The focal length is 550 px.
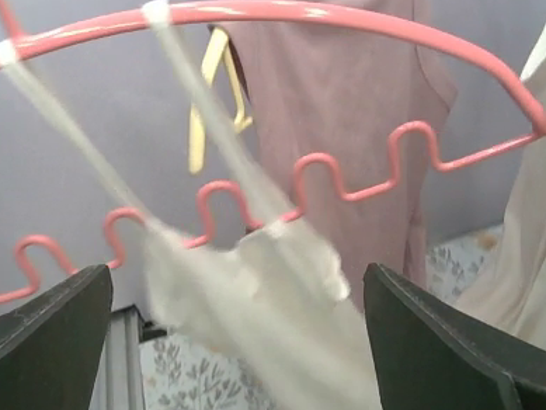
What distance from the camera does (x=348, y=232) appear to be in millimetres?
505

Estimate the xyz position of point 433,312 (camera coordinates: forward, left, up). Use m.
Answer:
(0.107, -0.030, -0.021)

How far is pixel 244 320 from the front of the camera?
291 millimetres

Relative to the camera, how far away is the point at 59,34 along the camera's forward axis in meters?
0.205

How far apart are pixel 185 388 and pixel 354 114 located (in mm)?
420

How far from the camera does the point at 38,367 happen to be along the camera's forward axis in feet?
0.311

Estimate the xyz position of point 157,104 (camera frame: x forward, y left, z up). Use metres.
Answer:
(0.649, 0.137, 0.119)

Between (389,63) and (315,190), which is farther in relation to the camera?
(389,63)

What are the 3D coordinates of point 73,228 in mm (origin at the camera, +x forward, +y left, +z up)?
(715, 264, -31)

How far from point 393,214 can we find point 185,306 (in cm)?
34.6

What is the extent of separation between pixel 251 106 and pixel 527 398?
11.80 inches

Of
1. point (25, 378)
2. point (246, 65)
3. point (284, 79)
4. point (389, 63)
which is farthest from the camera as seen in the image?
point (389, 63)

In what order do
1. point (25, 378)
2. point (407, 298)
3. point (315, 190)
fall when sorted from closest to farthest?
point (25, 378), point (407, 298), point (315, 190)

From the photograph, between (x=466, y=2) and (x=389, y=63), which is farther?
(x=466, y=2)

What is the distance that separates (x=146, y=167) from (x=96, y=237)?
5.03 inches

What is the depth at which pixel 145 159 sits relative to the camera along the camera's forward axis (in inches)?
26.98

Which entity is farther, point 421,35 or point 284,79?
point 284,79

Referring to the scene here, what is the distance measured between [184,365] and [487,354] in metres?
0.677

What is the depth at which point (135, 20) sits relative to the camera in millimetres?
205

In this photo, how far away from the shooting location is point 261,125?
361 millimetres

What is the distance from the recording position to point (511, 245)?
22.79 inches

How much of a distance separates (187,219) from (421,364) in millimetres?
663

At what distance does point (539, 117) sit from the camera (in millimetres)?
255
